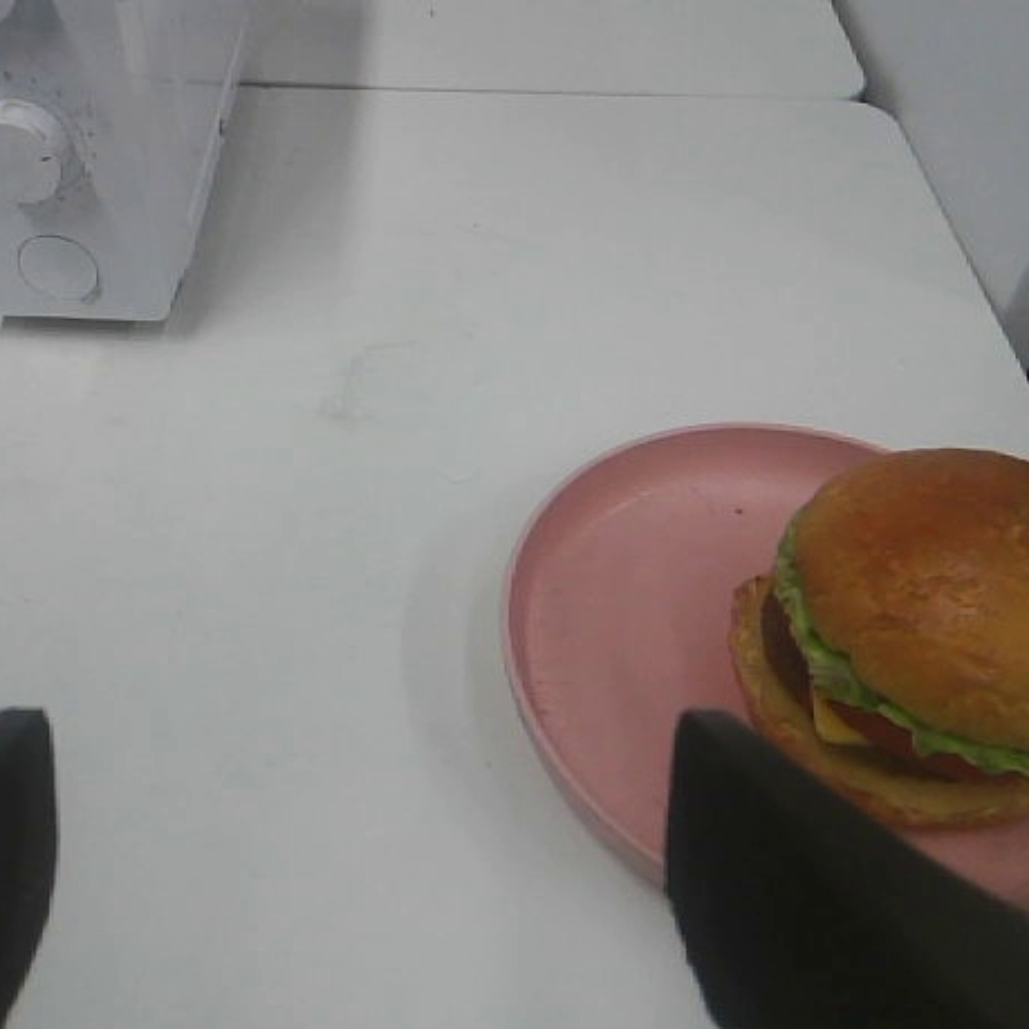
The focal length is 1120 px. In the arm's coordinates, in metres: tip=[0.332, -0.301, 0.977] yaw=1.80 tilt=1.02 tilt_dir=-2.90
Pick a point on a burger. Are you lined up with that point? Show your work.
Burger: at (931, 631)
Going straight down, the gripper lands: below the picture
Offset right in the picture ~ 0.161 m
Offset up in the picture ~ 0.111 m
Picture right, in the arm's axes = (cos(yaw), sin(yaw)) = (cos(1.80), sin(1.80)) = (-0.227, 0.974)
Picture up, in the arm's axes = (-sin(yaw), cos(yaw)) = (-0.974, -0.227)
Move = offset right * picture right + offset up * picture up = 0.161 * (-0.227, 0.974) + 0.111 * (-0.974, -0.227) = (-0.145, 0.132) m
Goal = tip + move = (0.332, -0.301) + (-0.145, 0.132) = (0.187, -0.169) m
Distance to move = sqrt((-0.145)**2 + 0.132**2) = 0.196 m
Lined up (within 0.02 m)? 0.196 >= 0.02, so no
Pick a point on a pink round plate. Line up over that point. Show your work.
Pink round plate: at (635, 608)
Going straight down, the gripper lands: below the picture
Offset right in the picture ~ 0.105 m
Offset up in the picture ~ 0.173 m
Picture right, in the arm's axes = (cos(yaw), sin(yaw)) = (cos(1.80), sin(1.80)) = (-0.227, 0.974)
Picture up, in the arm's axes = (-sin(yaw), cos(yaw)) = (-0.974, -0.227)
Move = offset right * picture right + offset up * picture up = 0.105 * (-0.227, 0.974) + 0.173 * (-0.974, -0.227) = (-0.192, 0.063) m
Goal = tip + move = (0.332, -0.301) + (-0.192, 0.063) = (0.140, -0.238) m
Distance to move = sqrt((-0.192)**2 + 0.063**2) = 0.202 m
Already lined up (within 0.02 m)? 0.202 >= 0.02, so no
